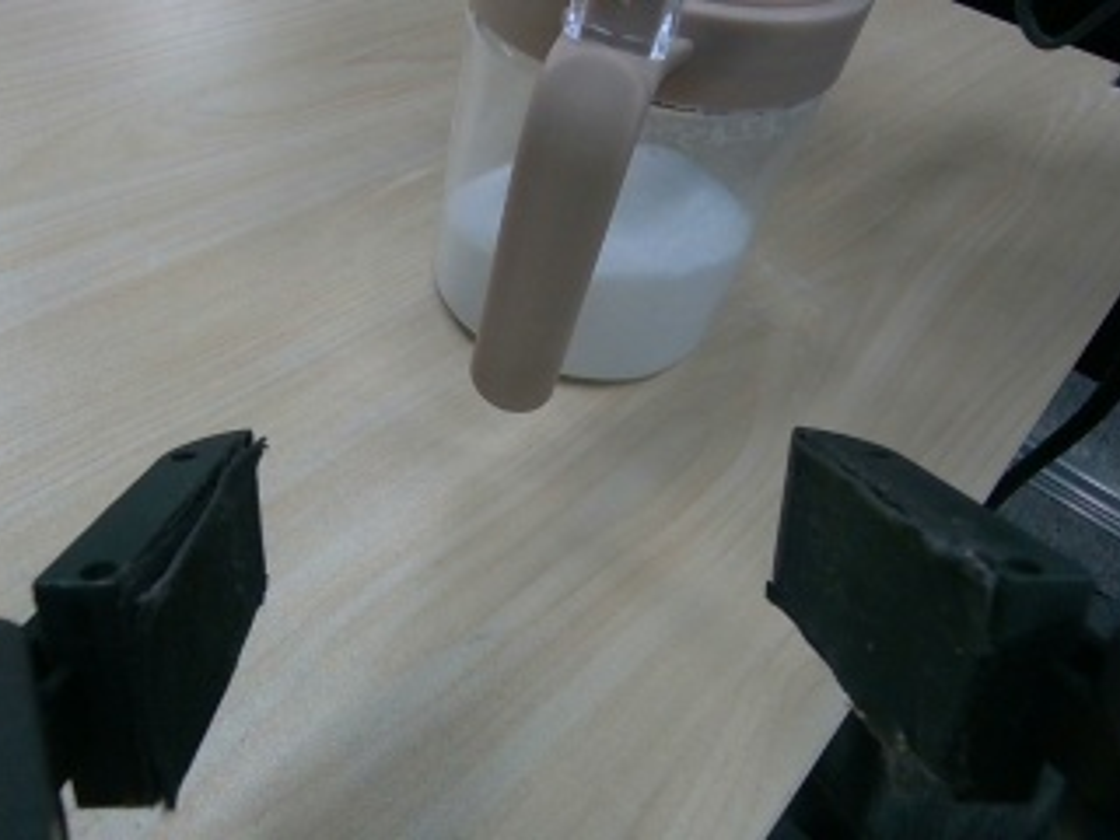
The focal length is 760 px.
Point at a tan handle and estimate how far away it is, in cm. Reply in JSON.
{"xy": [600, 82], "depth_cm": 11.7}
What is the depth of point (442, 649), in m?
0.147
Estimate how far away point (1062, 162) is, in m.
0.322
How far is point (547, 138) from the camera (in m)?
0.122
